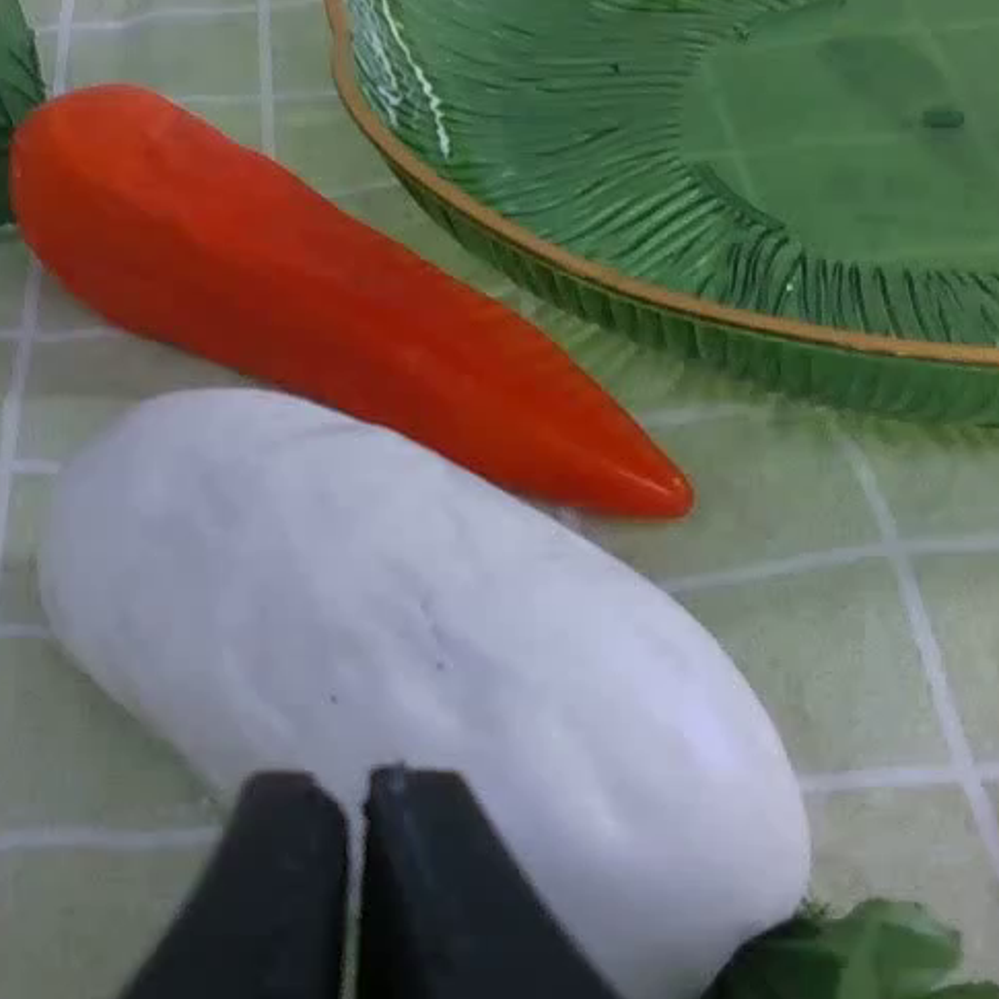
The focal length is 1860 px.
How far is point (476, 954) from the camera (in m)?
0.09
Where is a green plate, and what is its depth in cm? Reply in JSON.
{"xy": [987, 50], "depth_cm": 39.9}
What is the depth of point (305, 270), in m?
0.32
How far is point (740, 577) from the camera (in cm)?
29.3
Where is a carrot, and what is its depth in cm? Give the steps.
Position in the image: (171, 225)
Edges: (166, 345), (268, 156)
Size in the image = sqrt((268 - 166)^2 + (345 - 156)^2) = 215 px
Physical size: about 3.9 cm
Depth = focal length * physical size / size in the image = 1860 * 3.9 / 215 = 33.7 cm
